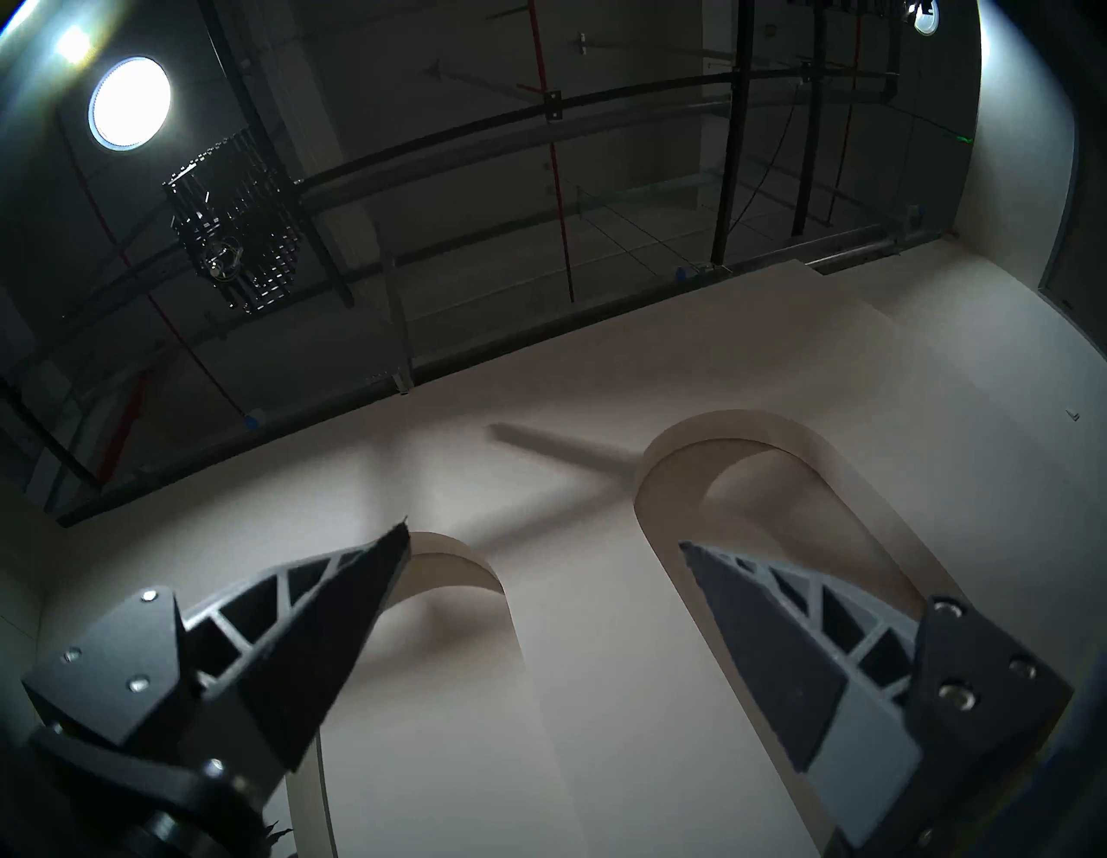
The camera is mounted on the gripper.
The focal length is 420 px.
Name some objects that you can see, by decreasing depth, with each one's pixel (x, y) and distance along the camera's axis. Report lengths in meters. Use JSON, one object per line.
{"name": "black metal pipe", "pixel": [400, 328], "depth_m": 2.440}
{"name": "black metal pipe", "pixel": [818, 70], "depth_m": 1.454}
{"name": "black metal pipe", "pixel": [740, 83], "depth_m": 1.381}
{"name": "black chandelier", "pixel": [232, 220], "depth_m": 0.684}

